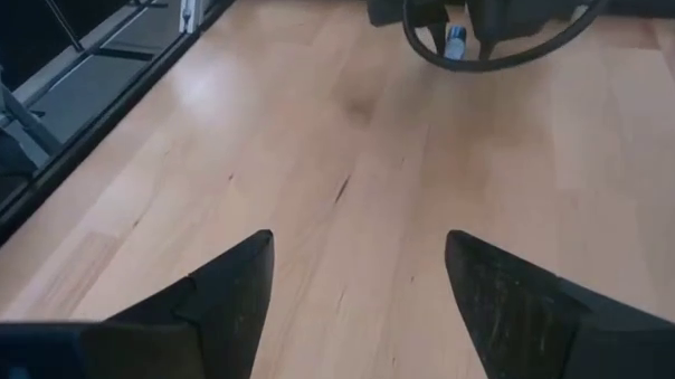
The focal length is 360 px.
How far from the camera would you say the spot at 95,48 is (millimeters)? 1886 millimetres
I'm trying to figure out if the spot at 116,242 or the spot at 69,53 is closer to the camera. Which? the spot at 116,242
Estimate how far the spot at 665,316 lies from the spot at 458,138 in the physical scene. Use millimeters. 165 millimetres
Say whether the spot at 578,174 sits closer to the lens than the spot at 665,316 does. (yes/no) no
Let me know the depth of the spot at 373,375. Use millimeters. 191 millimetres
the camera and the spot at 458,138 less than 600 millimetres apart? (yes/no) yes
